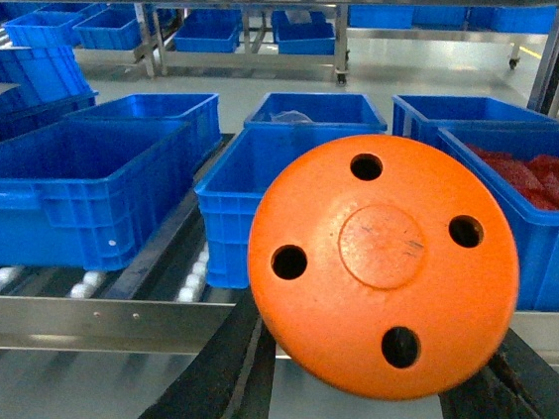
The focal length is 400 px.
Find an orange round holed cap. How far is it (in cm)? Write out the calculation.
Pixel: (383, 264)
Endpoints: (249, 267), (516, 267)
Apparent size = 516 - 249 = 267 px
Physical size ≈ 4.5 cm
Depth = focal length · physical size / apparent size = 400 · 4.5 / 267 = 6.7 cm
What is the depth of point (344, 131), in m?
0.93
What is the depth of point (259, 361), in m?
0.07
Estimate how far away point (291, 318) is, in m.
0.07
